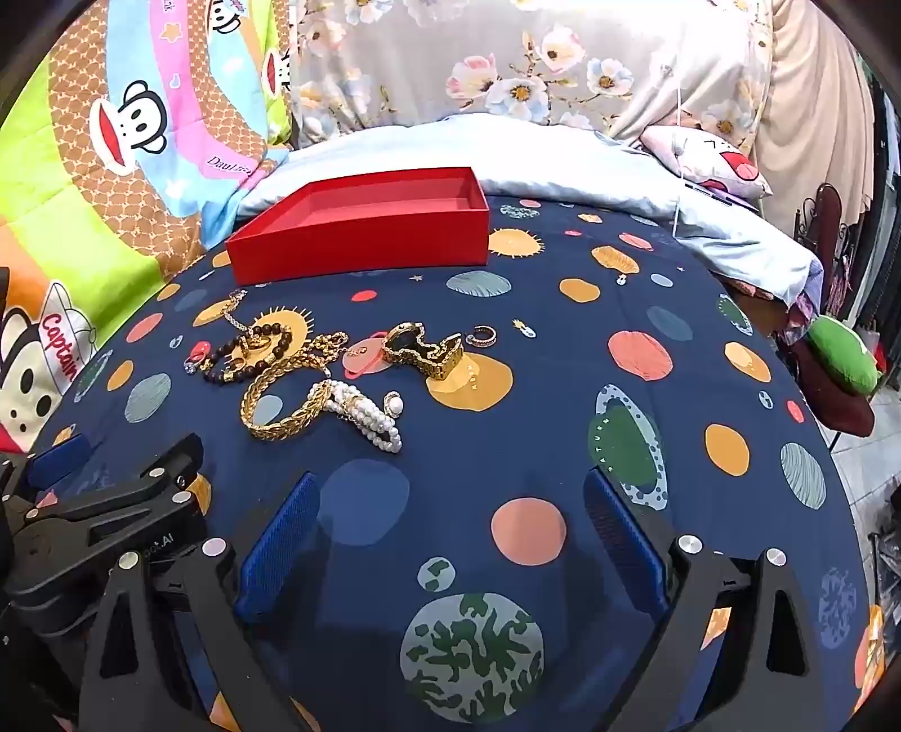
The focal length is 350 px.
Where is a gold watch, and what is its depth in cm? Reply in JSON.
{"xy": [428, 349], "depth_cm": 19.8}
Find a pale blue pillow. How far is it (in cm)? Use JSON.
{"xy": [507, 152], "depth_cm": 64.0}
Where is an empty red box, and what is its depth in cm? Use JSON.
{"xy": [361, 237], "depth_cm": 26.2}
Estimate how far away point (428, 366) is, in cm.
19.0
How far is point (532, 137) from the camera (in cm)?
87.5
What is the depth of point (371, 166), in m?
0.54
